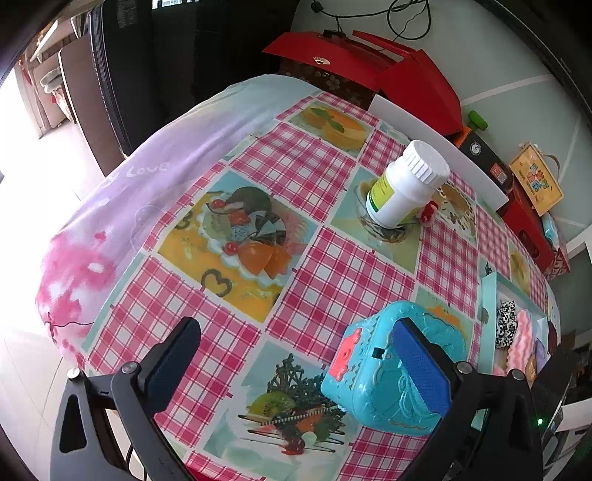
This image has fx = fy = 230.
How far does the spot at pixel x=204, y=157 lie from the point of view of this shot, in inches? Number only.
8.9

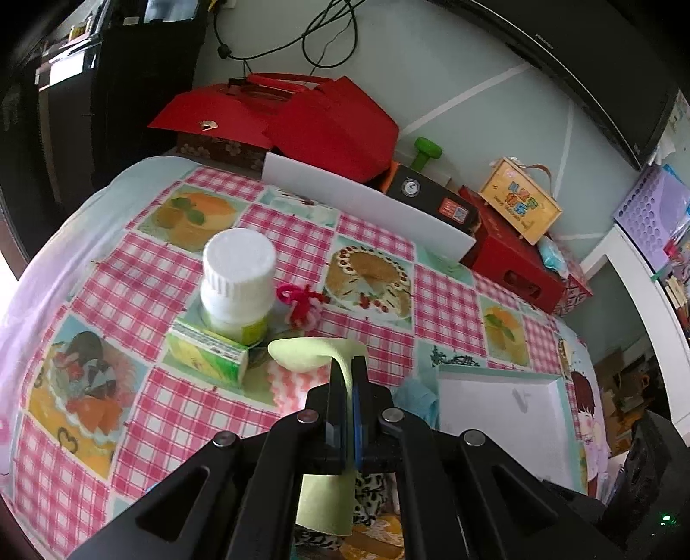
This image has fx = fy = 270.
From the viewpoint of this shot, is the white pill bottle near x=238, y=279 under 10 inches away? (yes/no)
Yes

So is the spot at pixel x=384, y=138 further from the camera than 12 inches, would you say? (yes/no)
Yes

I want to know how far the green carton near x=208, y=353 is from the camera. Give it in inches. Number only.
6.6

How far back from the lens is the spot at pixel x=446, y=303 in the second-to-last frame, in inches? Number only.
8.9

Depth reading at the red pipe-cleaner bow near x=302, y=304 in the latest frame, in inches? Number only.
9.7

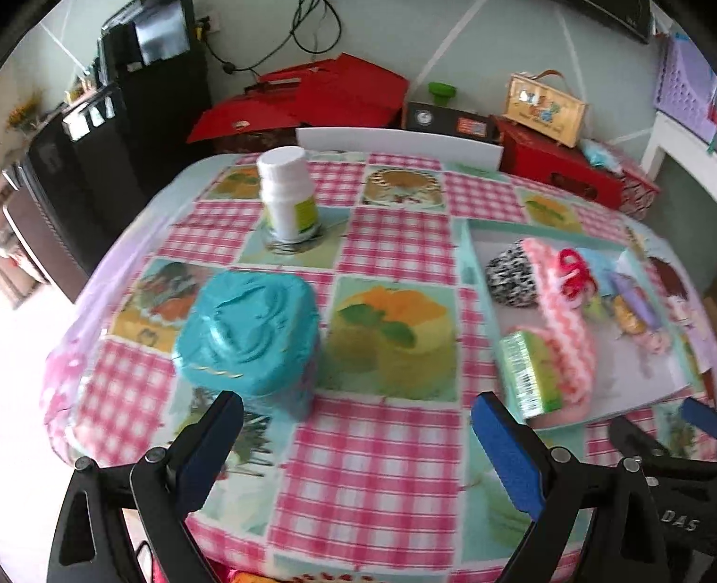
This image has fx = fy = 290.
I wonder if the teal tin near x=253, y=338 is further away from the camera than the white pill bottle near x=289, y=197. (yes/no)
No

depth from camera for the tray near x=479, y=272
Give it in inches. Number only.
9.7

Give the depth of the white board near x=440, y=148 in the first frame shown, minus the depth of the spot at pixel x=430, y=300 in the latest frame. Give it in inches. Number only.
4.5

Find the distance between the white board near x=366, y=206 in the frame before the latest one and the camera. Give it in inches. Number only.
16.7

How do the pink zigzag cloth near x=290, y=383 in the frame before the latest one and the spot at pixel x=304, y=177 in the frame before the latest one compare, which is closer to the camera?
pink zigzag cloth near x=290, y=383 in the frame before the latest one

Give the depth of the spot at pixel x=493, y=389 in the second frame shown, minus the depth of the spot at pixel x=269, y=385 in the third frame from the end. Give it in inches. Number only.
4.9

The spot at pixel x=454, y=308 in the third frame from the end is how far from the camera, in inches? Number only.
8.9

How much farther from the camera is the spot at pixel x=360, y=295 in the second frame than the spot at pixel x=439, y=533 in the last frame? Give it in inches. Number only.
6.8

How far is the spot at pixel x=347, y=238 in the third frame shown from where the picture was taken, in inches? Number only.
12.8

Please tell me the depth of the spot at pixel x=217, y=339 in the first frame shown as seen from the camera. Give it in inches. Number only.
6.5

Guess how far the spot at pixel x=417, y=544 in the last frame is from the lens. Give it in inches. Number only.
5.1

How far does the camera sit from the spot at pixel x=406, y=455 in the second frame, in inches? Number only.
2.3

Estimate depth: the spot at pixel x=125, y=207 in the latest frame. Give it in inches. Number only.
24.3

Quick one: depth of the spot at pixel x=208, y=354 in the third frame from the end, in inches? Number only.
6.2

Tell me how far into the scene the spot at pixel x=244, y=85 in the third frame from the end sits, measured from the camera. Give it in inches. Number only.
12.5

